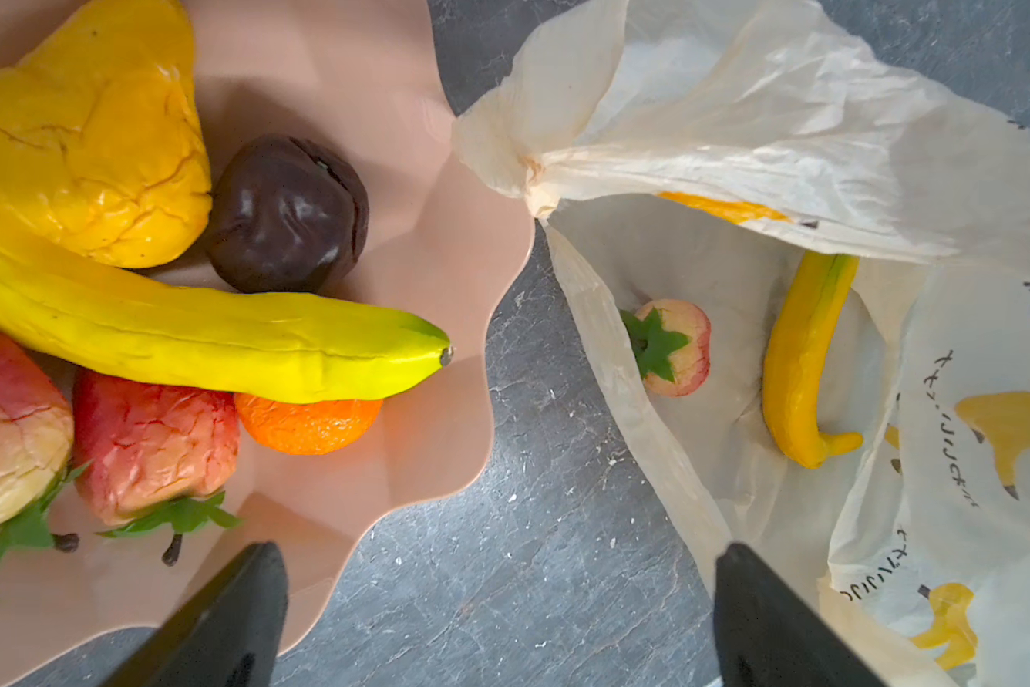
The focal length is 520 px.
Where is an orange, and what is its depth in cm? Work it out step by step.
Location: (305, 423)
Endpoints: (242, 423), (368, 428)
Apparent span = sqrt((368 - 242)^2 + (428 - 423)^2) = 126 px
Actual span ≈ 4.6 cm
Depth = focal length * actual span / apparent span = 520 * 4.6 / 126 = 19.0 cm
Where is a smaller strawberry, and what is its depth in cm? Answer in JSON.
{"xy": [152, 445], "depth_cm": 17.5}
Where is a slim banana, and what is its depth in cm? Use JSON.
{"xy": [800, 355], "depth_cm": 34.6}
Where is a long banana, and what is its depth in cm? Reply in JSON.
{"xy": [65, 291], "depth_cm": 16.4}
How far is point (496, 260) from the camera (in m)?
0.215
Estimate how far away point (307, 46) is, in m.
0.195
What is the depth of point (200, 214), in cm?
17.5
